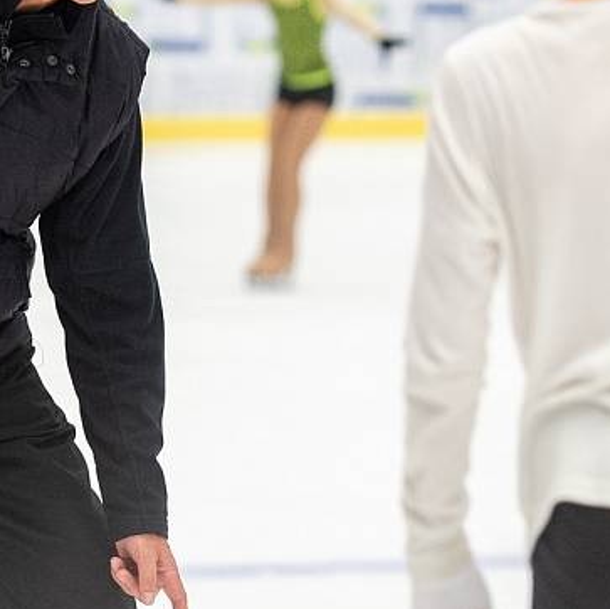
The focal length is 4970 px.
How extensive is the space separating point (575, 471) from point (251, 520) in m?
7.07

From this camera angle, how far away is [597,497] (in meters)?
3.51

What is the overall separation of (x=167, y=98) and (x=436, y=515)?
26589mm

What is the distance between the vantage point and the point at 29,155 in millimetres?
4915

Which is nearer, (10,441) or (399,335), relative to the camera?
(10,441)

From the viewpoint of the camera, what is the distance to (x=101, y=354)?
205 inches

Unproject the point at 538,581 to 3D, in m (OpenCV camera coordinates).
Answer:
(0.17, 0.20, 3.61)

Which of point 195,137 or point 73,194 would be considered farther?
point 195,137

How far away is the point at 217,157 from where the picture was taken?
2962 centimetres

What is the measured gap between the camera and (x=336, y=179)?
90.3 ft

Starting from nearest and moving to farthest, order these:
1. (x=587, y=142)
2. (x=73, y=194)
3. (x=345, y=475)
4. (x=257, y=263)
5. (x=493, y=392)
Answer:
(x=587, y=142)
(x=73, y=194)
(x=345, y=475)
(x=493, y=392)
(x=257, y=263)

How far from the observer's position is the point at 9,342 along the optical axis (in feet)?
17.0

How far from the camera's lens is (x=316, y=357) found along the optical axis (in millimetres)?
15602

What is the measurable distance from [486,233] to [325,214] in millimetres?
20920

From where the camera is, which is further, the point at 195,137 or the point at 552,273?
the point at 195,137

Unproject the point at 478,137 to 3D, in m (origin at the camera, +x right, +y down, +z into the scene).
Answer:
(0.12, -0.12, 3.49)

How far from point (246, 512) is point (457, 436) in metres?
7.17

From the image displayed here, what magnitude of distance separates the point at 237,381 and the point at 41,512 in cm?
941

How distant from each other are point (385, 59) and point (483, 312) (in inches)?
1056

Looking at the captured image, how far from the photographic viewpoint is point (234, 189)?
26340 mm

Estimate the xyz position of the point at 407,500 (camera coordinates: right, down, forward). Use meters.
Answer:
(0.08, 0.15, 3.68)

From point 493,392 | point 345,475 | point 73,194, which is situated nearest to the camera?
point 73,194

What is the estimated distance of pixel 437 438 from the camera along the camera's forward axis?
141 inches
